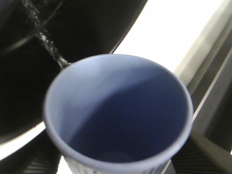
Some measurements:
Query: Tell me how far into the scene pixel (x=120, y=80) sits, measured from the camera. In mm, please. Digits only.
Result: 150
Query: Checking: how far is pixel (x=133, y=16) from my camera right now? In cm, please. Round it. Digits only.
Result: 18
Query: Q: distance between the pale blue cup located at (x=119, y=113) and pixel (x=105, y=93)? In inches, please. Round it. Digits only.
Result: 1
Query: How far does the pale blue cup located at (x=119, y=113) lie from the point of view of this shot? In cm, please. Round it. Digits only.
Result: 16
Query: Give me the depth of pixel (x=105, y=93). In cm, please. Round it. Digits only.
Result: 15
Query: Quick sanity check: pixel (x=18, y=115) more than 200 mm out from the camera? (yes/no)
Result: No
